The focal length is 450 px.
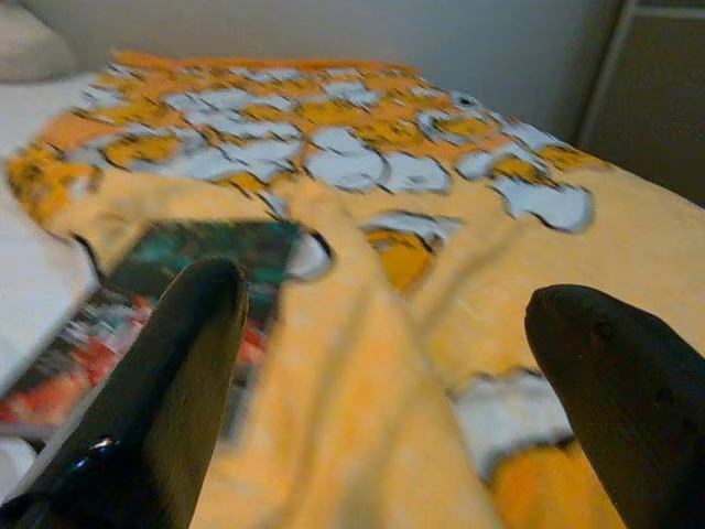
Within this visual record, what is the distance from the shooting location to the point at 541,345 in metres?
0.10

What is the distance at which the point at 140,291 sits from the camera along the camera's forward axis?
0.993ft

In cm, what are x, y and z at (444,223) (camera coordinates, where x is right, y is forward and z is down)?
(9.2, 43.6, -4.0)

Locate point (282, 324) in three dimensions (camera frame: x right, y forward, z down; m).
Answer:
(-0.040, 0.264, 0.036)

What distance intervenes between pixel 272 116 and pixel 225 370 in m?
0.75

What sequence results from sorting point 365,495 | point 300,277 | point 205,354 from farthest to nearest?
point 300,277 → point 365,495 → point 205,354

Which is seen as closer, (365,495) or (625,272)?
(365,495)

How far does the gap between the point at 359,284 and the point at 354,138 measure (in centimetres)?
45.0

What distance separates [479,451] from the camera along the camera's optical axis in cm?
23.4

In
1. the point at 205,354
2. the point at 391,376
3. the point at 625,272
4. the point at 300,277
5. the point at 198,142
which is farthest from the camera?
the point at 198,142

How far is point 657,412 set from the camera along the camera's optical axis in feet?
0.21

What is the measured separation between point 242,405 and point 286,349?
37 mm

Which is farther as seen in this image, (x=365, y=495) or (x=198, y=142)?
(x=198, y=142)

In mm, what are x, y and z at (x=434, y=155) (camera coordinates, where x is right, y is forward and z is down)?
(118, 624, -152)

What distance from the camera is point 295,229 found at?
357 millimetres

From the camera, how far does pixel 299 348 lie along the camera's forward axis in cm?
24.1

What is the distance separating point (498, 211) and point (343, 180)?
0.610 ft

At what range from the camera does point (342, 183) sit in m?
0.53

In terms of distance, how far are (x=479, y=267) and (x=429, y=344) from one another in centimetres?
10.7

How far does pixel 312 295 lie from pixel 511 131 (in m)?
0.59

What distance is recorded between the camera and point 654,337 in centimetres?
7.1

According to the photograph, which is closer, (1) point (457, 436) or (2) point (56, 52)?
(1) point (457, 436)

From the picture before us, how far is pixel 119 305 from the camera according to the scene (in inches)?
11.51
